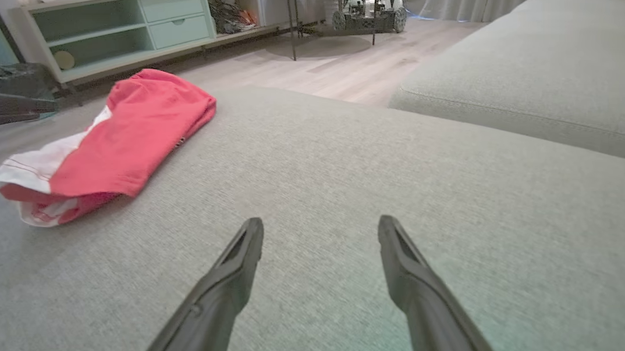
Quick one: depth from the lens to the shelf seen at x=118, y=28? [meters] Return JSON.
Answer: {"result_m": 1.706}
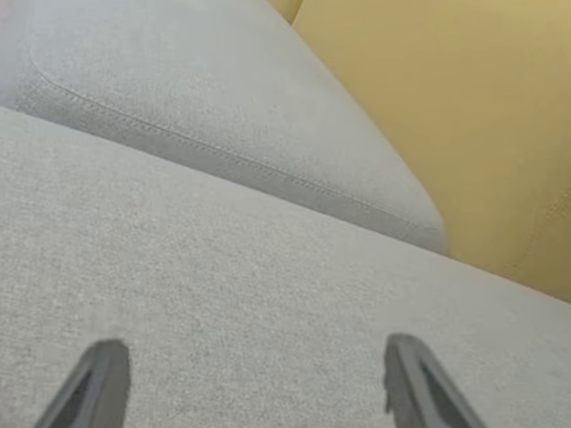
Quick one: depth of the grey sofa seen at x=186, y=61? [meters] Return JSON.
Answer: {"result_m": 0.759}
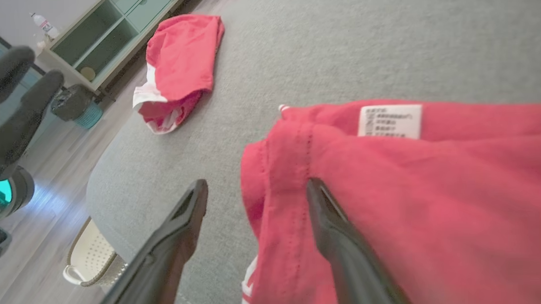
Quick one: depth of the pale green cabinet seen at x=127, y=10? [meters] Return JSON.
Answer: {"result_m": 1.744}
